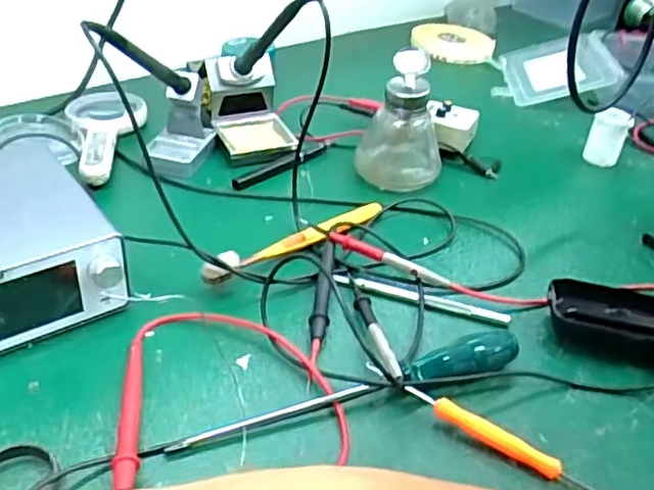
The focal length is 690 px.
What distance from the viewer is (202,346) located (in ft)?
1.528

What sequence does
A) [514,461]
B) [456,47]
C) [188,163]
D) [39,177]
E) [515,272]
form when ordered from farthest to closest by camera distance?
1. [456,47]
2. [188,163]
3. [515,272]
4. [39,177]
5. [514,461]

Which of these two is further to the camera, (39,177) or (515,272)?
(515,272)

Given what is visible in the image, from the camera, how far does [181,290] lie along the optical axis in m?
0.516

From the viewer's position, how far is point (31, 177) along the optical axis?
49.9 cm

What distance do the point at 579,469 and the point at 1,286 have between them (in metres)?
0.363

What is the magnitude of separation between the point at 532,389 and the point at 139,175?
1.278 ft

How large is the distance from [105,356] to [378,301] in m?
0.193

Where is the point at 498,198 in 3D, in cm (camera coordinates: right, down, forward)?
(16.2, -4.4, 65.1)

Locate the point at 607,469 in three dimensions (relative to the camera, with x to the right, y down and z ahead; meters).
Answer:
(0.167, 0.133, 0.409)

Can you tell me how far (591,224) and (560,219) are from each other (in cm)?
2.7

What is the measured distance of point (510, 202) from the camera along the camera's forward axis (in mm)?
647

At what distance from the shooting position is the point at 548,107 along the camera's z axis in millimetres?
828

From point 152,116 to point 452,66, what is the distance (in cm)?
41.0

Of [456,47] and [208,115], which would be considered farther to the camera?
[456,47]

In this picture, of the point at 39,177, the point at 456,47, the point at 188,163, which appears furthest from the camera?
the point at 456,47

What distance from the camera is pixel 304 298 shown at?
0.505m

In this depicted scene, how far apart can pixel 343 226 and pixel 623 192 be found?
306 millimetres

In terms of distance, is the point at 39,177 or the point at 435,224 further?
the point at 435,224

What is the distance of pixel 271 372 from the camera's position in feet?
1.480

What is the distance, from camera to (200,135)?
0.664m

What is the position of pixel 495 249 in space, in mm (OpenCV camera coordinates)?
(142, 4, 583)

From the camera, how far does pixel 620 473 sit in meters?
0.407
